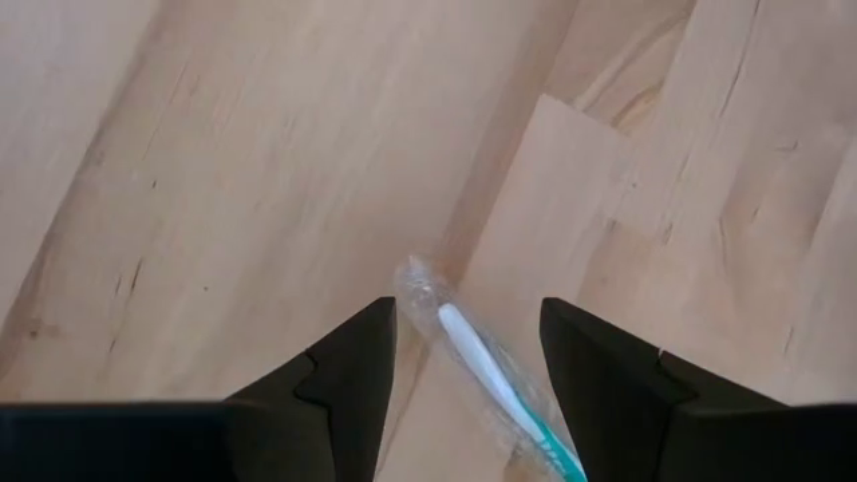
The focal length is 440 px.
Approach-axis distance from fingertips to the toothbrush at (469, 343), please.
4.2 cm
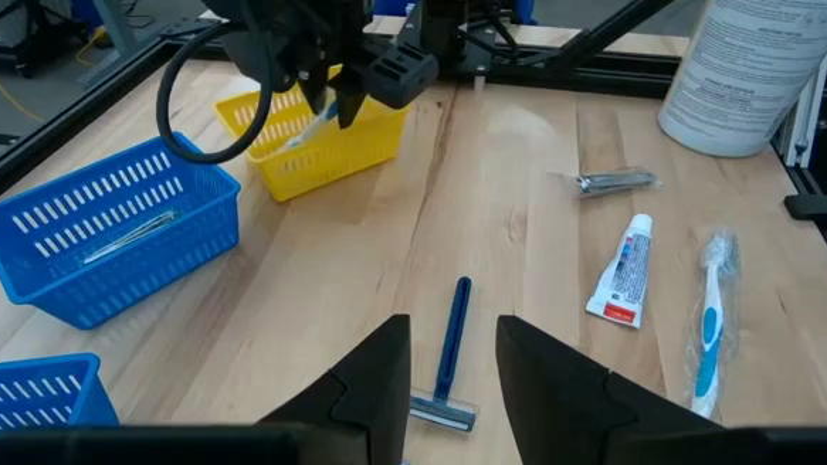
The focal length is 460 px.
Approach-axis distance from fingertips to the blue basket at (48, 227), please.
24.1 cm
